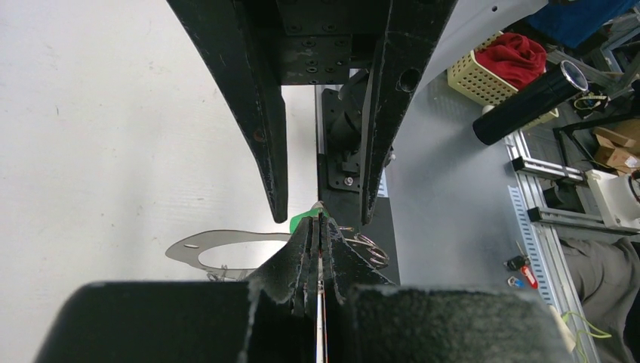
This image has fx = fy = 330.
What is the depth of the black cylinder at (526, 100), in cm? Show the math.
Real size ~ 6.6 cm
Edges: (521, 90), (537, 118)
Size in pixels = sqrt((537 - 521)**2 + (118 - 90)**2) = 32 px
Depth = focal length * real size / size in pixels = 330 * 6.6 / 32 = 68.1 cm
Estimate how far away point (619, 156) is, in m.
2.718
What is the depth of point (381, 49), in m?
0.118
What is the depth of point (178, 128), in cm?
45.5
